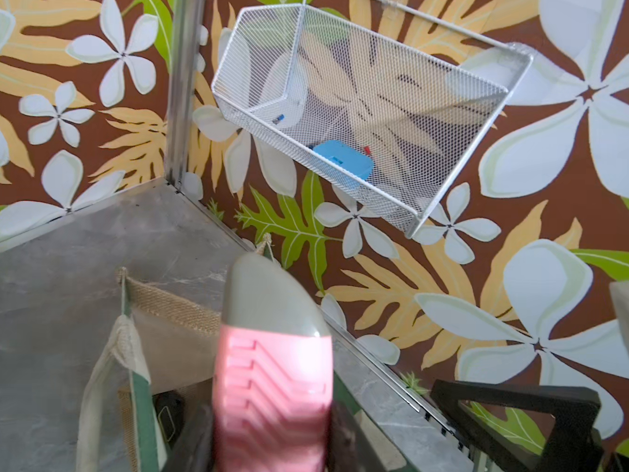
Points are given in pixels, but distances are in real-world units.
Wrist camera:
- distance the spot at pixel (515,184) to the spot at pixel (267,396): 38 centimetres.
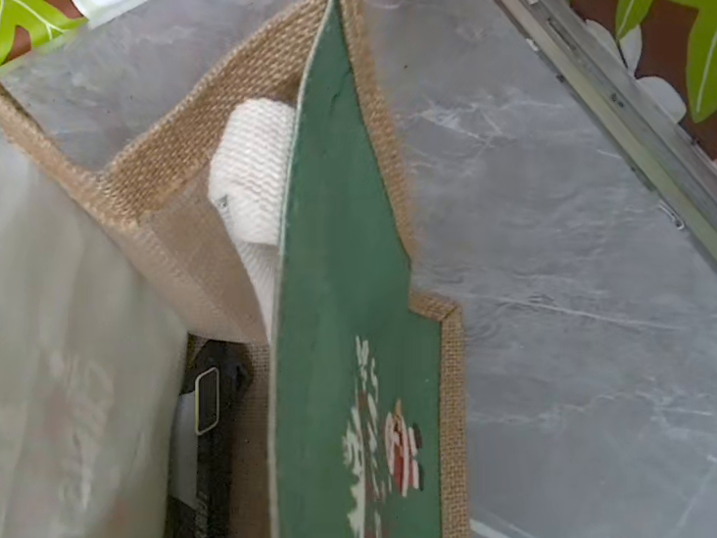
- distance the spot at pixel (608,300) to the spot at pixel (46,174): 30 centimetres.
